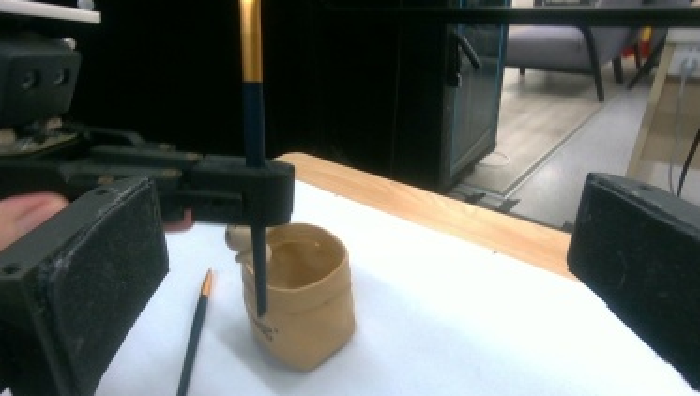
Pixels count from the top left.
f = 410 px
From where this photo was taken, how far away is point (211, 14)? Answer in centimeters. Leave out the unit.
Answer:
112.3
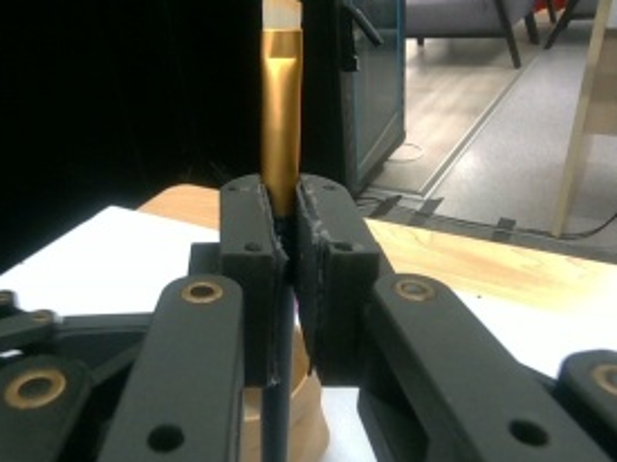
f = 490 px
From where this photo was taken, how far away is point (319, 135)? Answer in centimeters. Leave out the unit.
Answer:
155.0
